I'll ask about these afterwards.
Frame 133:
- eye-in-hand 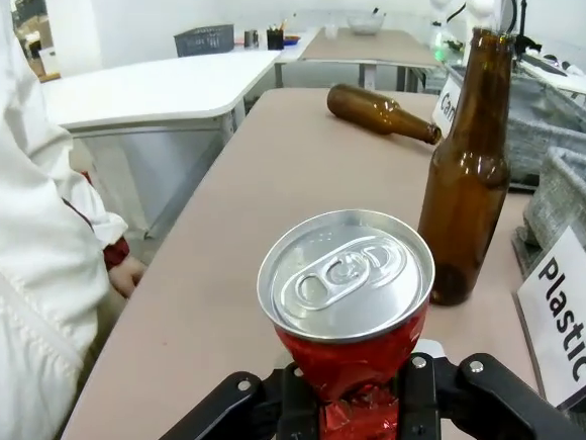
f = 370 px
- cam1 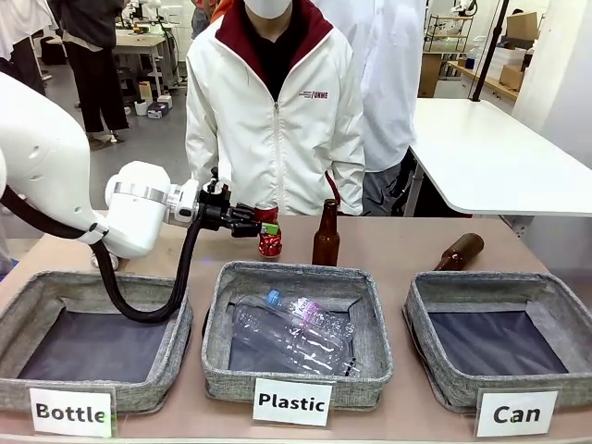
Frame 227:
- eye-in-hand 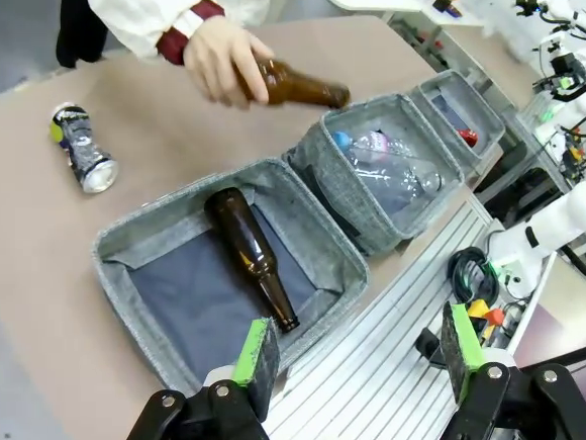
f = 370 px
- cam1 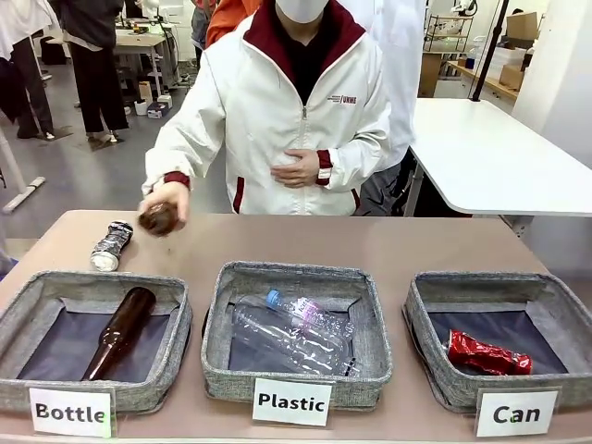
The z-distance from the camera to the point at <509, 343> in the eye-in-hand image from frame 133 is 8.8 inches.
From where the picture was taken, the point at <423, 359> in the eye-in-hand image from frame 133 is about 4.0 inches away.
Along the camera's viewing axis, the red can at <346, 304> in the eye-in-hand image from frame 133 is 3.5 inches out.
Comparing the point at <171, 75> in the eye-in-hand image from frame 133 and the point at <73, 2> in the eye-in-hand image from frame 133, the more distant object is the point at <73, 2> in the eye-in-hand image from frame 133.
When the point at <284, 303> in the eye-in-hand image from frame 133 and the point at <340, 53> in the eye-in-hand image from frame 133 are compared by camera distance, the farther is the point at <340, 53> in the eye-in-hand image from frame 133.
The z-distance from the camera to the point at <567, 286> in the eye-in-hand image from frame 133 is 7.7 inches.
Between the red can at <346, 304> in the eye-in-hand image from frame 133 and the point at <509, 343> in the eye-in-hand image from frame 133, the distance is 8.2 inches.
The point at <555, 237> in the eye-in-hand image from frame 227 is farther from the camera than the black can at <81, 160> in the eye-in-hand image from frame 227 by 13.3 inches.
